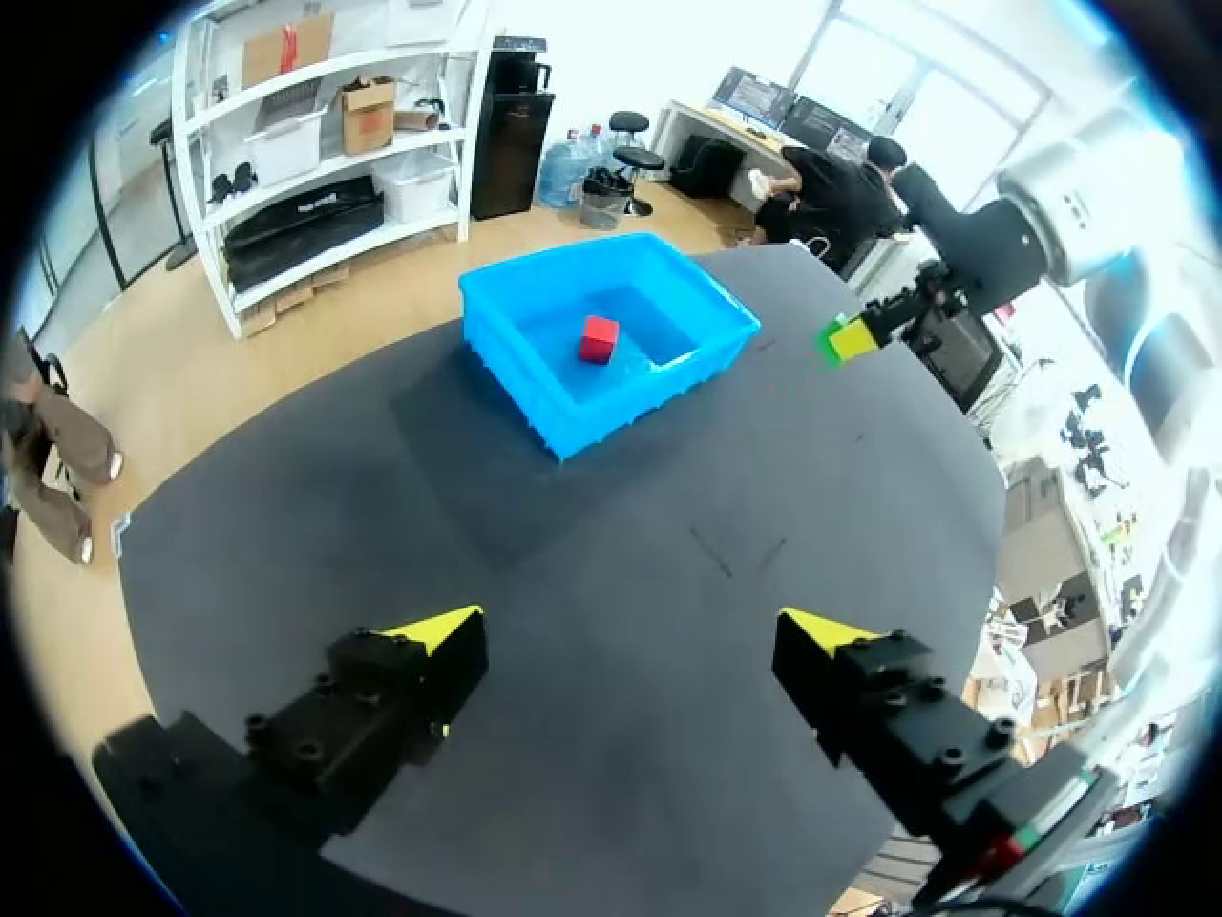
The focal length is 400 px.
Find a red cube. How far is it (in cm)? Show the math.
Position in the image: (602, 341)
Edges: (594, 364), (603, 317)
Size in pixels = sqrt((603 - 594)^2 + (364 - 317)^2) = 48 px
Real size ≈ 4.3 cm
Distance = focal length * real size / size in pixels = 400 * 4.3 / 48 = 35.8 cm
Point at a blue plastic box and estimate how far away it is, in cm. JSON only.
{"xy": [554, 411], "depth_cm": 26.4}
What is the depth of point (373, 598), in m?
0.216
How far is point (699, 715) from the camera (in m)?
0.236
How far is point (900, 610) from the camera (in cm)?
32.5
